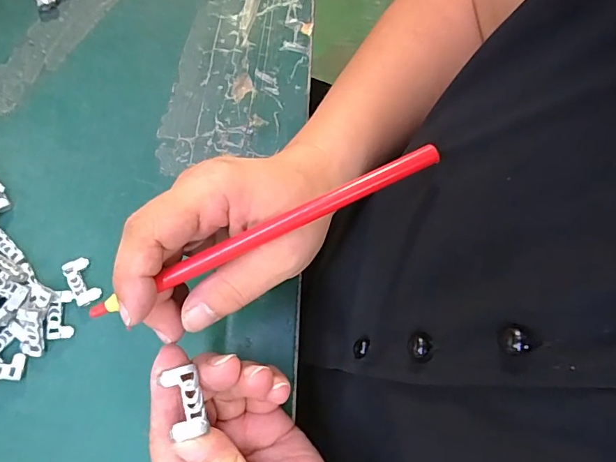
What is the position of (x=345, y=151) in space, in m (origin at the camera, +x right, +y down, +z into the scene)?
(0.020, -0.043, 0.240)

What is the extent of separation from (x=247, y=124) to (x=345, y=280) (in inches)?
5.16

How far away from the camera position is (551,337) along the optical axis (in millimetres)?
156

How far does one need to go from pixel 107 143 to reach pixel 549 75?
0.268 m

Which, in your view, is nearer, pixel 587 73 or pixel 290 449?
pixel 587 73

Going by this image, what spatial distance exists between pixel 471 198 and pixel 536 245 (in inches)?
1.30

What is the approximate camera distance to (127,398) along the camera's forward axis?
0.861 feet

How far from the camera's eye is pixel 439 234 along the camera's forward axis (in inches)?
7.77

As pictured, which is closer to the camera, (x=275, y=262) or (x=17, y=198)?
(x=275, y=262)

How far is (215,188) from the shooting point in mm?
183

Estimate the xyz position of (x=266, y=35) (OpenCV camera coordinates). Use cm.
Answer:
(-3.2, -14.6, 32.8)

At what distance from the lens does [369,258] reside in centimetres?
23.9

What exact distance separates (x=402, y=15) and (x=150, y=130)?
0.613ft

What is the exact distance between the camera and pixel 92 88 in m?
0.313

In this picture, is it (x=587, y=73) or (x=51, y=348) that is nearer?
(x=587, y=73)

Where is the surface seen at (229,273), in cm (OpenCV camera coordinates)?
(-3.5, 1.9, 19.4)

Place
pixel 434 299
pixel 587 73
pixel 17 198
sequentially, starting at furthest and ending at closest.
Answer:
1. pixel 17 198
2. pixel 434 299
3. pixel 587 73

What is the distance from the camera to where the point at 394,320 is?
0.695 feet

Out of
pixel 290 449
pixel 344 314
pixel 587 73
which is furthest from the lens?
pixel 344 314

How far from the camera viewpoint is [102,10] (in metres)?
0.327

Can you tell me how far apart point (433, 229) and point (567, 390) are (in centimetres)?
7.9

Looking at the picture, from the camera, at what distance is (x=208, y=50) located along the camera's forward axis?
32.2cm

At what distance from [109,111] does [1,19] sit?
0.392ft
